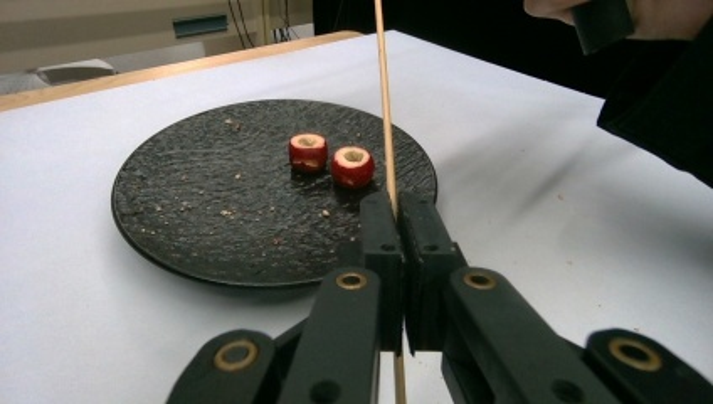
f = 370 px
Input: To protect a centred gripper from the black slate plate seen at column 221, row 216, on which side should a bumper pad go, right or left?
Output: left
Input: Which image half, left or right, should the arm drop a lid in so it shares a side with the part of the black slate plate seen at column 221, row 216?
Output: left
